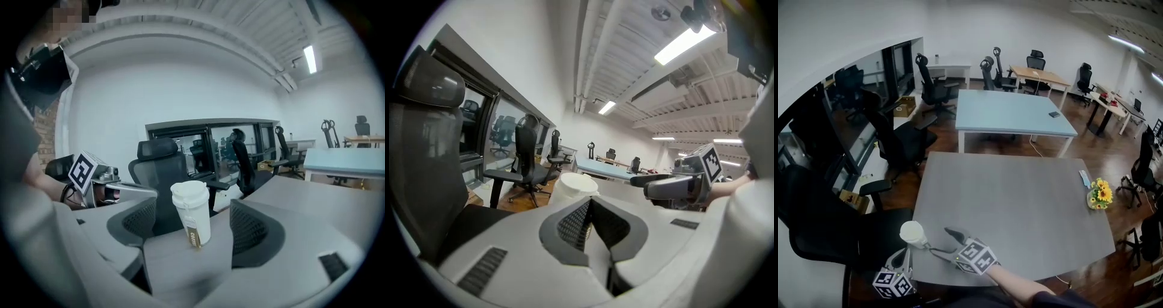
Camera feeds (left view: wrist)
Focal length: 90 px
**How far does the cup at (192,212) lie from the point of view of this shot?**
about 0.17 m

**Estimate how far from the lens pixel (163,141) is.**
about 0.79 m

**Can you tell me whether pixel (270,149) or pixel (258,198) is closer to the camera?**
pixel (258,198)

